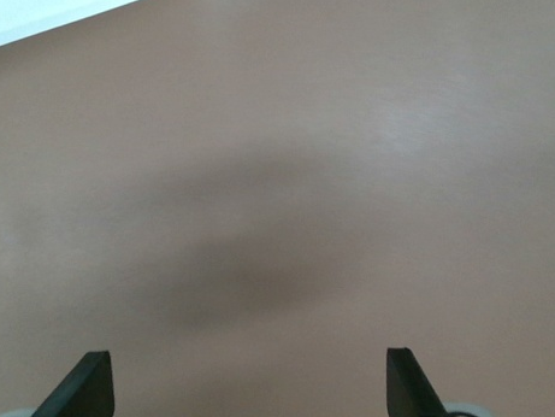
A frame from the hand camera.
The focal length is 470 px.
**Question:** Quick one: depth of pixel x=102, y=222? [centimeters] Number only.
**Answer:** 40.8

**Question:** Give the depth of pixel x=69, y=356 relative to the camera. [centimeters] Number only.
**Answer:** 42.5

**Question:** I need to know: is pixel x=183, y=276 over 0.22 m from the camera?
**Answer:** Yes

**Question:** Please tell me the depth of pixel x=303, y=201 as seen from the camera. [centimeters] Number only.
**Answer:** 38.8

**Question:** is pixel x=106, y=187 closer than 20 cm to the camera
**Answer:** No

